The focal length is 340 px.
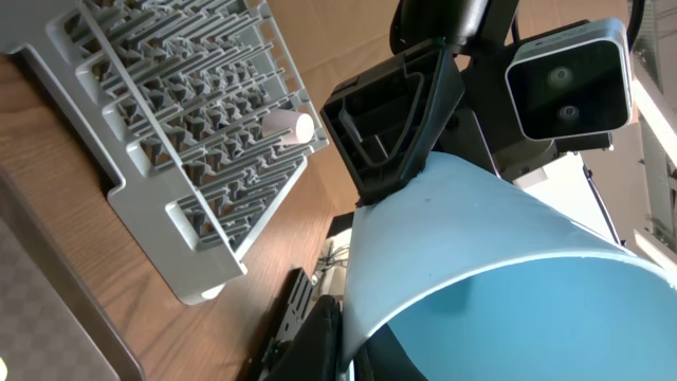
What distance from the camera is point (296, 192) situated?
80.8 centimetres

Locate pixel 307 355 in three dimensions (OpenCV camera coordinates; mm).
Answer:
(-6, 29, 61)

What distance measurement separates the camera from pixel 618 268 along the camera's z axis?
7.6 centimetres

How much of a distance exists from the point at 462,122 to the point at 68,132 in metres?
0.385

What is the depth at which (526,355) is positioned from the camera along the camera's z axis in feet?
0.326

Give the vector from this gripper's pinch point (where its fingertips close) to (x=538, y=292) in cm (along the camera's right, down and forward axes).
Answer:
(5.8, -0.4, 0.4)

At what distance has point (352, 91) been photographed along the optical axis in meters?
0.152

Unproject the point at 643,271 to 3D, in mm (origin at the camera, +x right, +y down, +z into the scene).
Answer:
(64, 17, 72)

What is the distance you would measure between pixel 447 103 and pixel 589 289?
0.079 metres

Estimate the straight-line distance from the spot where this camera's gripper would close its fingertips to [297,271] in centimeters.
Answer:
60.5

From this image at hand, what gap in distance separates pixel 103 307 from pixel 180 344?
0.340ft

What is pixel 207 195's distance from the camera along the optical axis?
1.648 feet

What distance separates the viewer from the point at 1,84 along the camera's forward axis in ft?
1.002

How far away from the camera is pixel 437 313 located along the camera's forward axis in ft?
0.385

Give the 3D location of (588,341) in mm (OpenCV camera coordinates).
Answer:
(64, 39, 87)

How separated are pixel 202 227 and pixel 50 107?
18.8 cm

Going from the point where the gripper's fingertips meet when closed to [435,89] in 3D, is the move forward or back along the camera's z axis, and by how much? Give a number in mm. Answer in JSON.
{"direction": "forward", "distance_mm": 25}

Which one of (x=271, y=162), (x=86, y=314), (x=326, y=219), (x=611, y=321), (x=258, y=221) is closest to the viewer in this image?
(x=611, y=321)

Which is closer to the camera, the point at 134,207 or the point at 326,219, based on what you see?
the point at 134,207

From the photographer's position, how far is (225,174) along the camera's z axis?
534mm

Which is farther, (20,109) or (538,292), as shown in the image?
(20,109)

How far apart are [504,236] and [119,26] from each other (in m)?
0.512

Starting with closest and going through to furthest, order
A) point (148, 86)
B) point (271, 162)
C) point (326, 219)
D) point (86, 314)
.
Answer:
point (86, 314)
point (148, 86)
point (271, 162)
point (326, 219)

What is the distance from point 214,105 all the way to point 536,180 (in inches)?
19.39

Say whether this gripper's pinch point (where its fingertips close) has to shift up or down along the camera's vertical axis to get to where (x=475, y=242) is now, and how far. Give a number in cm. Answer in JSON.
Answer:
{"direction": "up", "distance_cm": 2.4}

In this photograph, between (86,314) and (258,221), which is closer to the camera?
(86,314)

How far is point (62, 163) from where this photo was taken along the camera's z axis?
1.095ft
